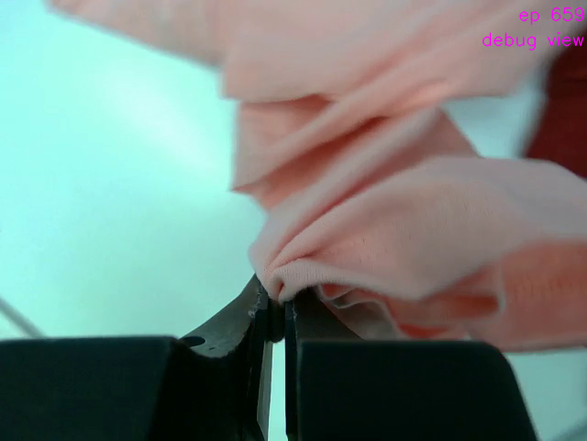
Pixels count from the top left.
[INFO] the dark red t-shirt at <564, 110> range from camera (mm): 248
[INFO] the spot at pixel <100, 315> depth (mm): 366
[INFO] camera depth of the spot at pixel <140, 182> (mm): 321
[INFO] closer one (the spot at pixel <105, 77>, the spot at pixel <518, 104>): spot at pixel <518, 104>
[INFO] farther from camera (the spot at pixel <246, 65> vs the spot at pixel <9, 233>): spot at pixel <9, 233>
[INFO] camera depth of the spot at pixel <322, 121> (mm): 235
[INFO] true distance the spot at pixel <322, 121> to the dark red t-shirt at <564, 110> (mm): 170
